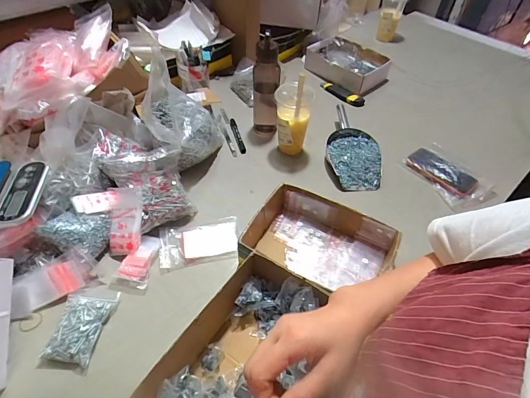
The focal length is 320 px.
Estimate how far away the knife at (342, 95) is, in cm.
102.0
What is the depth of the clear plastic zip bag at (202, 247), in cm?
64.4
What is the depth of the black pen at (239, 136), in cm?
86.5
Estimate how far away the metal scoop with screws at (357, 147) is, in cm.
81.7
